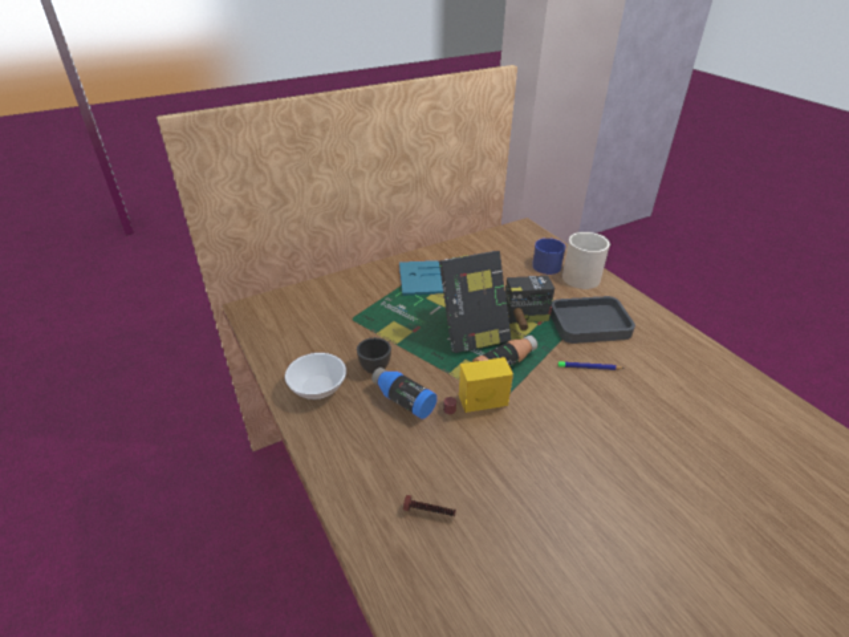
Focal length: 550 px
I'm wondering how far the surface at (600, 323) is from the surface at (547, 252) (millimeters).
220 millimeters
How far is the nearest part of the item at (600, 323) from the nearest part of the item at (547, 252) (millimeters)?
134 millimeters
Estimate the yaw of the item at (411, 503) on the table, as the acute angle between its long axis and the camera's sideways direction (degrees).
13 degrees
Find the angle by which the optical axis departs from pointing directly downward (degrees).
52 degrees
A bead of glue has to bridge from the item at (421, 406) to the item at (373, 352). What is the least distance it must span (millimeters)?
11 millimeters
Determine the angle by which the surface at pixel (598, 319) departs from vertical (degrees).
90 degrees
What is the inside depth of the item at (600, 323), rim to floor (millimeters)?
20 millimeters
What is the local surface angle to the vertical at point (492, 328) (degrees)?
29 degrees
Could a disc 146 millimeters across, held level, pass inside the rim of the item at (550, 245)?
No
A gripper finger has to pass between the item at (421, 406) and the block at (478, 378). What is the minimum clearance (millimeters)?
45 millimeters
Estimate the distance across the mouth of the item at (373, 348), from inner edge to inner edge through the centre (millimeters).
57 millimeters
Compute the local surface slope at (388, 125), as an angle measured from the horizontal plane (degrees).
90 degrees
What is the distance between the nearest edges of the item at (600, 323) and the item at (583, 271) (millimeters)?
67 millimeters
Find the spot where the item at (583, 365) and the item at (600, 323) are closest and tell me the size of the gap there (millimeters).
65 millimeters
